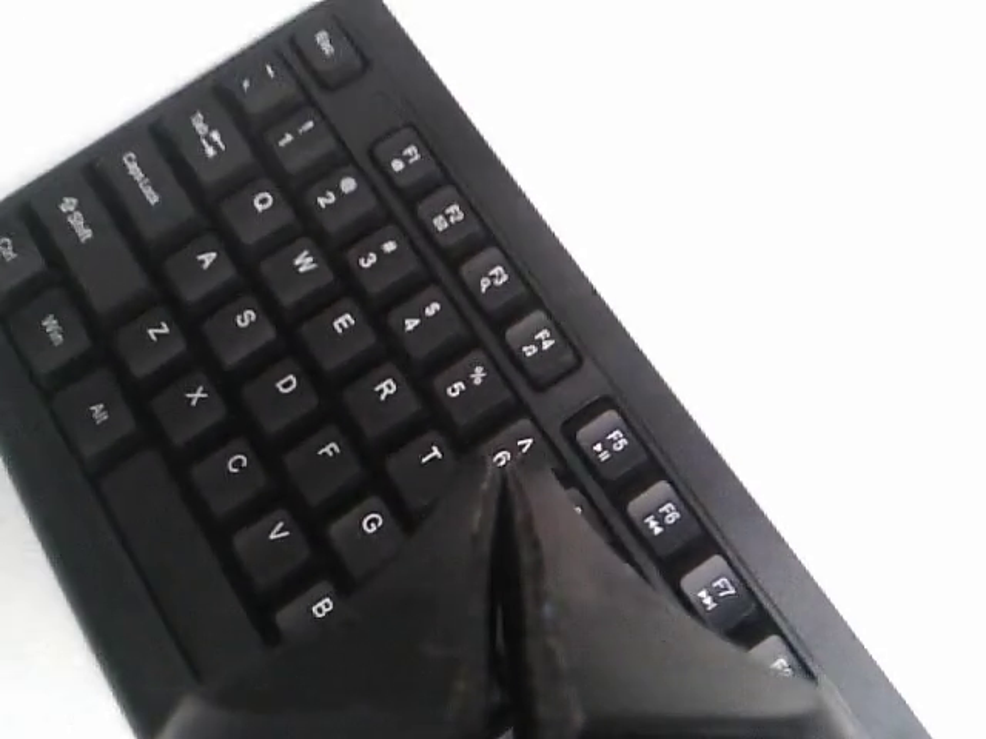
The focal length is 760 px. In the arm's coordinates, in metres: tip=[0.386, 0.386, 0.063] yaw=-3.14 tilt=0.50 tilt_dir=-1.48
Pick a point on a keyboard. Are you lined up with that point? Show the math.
Keyboard: pixel (278, 310)
Going straight down, the gripper lands at: (504, 515)
Error right in the picture ≈ -0.054 m
Error up in the picture ≈ 0.047 m
Picture right, in the arm's axes = (cos(yaw), sin(yaw)) = (cos(-3.14), sin(-3.14)) = (-1.000, -0.002)
Picture up, in the arm's axes = (-sin(yaw), cos(yaw)) = (0.002, -1.000)
Move = error right * picture right + error up * picture up = -0.054 * (-1.000, -0.002) + 0.047 * (0.002, -1.000) = (0.054, -0.047) m
Goal = tip + move = (0.386, 0.386) + (0.054, -0.047) = (0.440, 0.339) m
Length of the move = sqrt(0.054^2 + (-0.047)^2) = 0.072 m
Lined up (within 0.02 m)? 0.072 >= 0.02, so no
